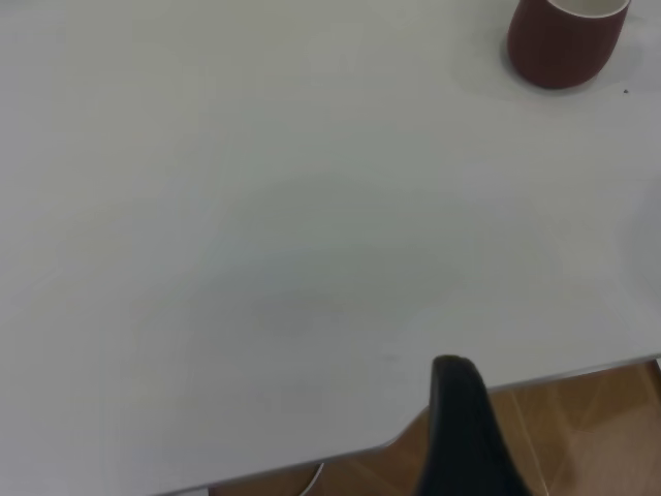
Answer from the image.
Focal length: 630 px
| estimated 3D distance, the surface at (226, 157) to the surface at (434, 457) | 50.1 centimeters |
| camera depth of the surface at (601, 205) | 54.6 centimeters |
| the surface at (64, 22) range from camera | 63.2 centimeters |
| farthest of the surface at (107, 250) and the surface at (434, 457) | the surface at (107, 250) |
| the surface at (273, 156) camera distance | 56.6 centimeters |
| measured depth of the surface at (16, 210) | 54.1 centimeters |
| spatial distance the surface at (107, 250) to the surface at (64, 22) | 26.4 centimeters |
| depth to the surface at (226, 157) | 56.5 centimeters |
